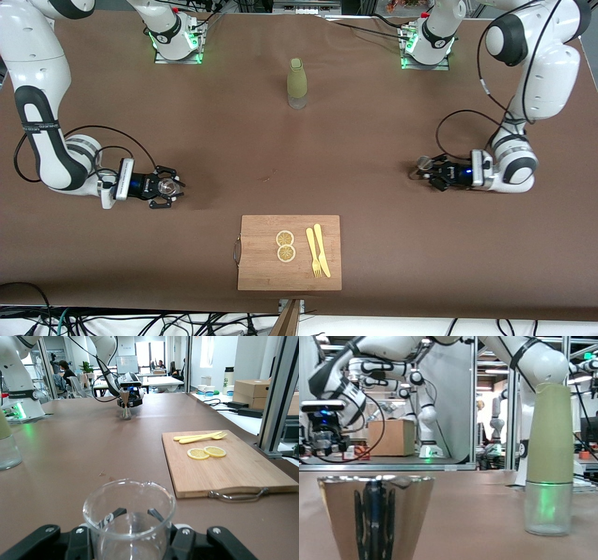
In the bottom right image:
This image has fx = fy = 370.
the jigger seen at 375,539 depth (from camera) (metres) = 0.113
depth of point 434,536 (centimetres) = 55.4
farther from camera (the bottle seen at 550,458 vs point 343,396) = point 343,396
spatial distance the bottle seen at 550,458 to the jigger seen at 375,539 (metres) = 0.503
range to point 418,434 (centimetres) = 319.0
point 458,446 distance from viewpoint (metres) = 2.808
